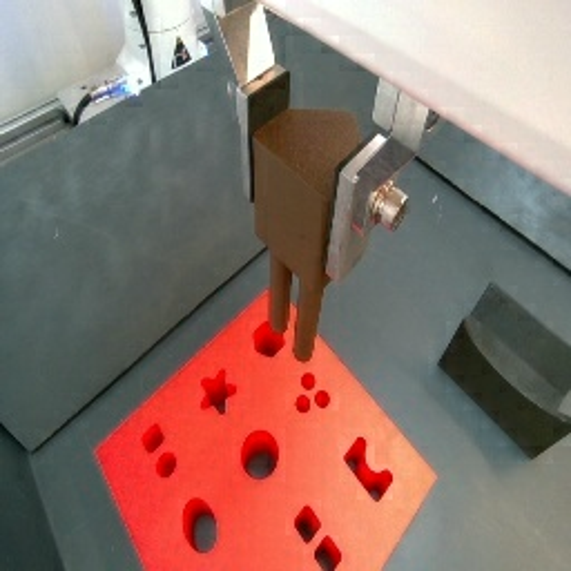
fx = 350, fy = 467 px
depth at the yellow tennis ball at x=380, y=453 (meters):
not visible
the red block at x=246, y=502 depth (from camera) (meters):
0.311
